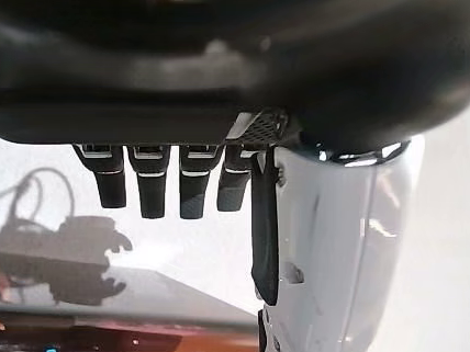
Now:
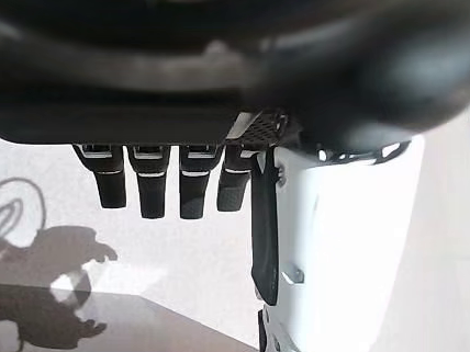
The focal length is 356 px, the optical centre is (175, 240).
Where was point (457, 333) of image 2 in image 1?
out of view
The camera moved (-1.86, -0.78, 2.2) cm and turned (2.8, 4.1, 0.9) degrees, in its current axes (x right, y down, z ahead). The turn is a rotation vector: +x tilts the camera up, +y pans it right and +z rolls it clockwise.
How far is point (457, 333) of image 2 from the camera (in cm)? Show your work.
In image 1: out of view, so can't triangulate
Depth by eye ~ 107.9 cm
